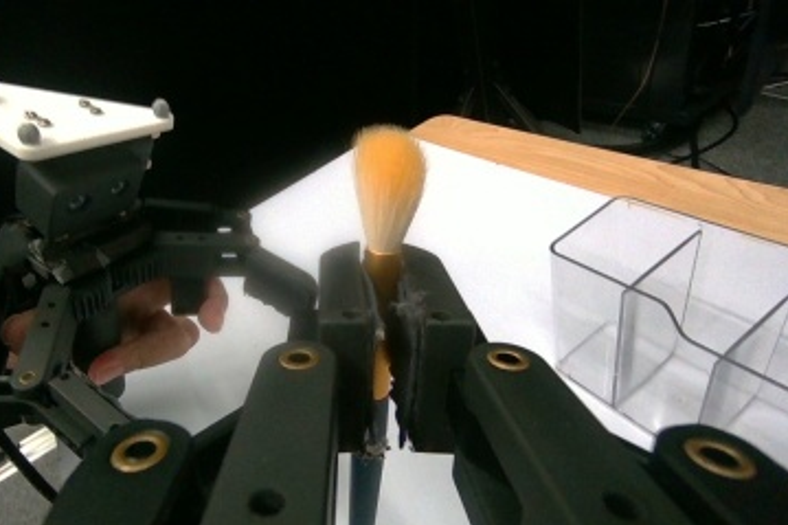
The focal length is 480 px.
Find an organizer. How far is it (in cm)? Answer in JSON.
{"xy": [672, 286], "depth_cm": 24.1}
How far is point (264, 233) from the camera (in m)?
0.548
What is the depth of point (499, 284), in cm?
38.0
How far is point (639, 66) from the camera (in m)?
1.350
